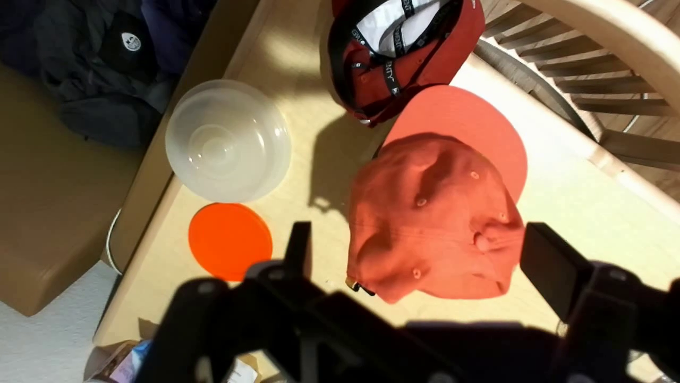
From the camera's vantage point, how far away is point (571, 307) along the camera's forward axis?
12.8 cm

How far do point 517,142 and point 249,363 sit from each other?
0.64 m

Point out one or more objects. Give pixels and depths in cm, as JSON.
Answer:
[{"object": "orange cap", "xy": [441, 224], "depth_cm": 32.0}]

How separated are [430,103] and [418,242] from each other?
0.18m

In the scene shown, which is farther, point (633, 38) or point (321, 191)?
point (321, 191)

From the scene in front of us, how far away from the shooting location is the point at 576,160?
22.65 inches

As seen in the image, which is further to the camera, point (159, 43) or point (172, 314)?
point (159, 43)

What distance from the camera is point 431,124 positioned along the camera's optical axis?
428 mm

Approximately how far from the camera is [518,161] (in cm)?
46.0

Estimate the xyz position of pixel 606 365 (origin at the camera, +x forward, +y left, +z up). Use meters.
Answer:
(0.073, -0.049, -0.032)

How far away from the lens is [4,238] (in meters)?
0.68

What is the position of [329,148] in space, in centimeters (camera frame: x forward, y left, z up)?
(61.9, 2.1, 7.0)

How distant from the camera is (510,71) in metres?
0.76

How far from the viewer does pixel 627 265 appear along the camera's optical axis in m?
0.62

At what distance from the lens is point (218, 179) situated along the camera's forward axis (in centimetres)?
60.2

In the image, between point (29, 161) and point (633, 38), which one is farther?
point (29, 161)

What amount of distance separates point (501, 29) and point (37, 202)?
886 mm

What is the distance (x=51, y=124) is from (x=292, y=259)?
99.1cm
